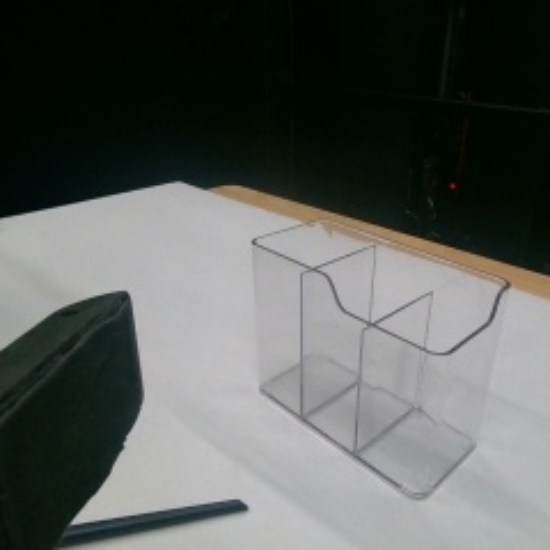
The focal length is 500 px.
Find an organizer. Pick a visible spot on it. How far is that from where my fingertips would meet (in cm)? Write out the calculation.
Where the fingertips would meet: at (375, 303), depth ≈ 11.2 cm
Organizer: at (379, 388), depth ≈ 23.6 cm
Forward = object depth - fingertip depth = 23.6 - 11.2 = 12.4 cm
Right of the fingertips ≈ 1.2 cm
Down from the fingertips ≈ 4.7 cm
Distance = √(forward² + right² + down²) = √(12.4² + 1.2² + 4.7²) = 13.3 cm
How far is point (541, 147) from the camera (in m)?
1.659
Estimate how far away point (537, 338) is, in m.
0.387
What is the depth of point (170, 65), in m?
1.306
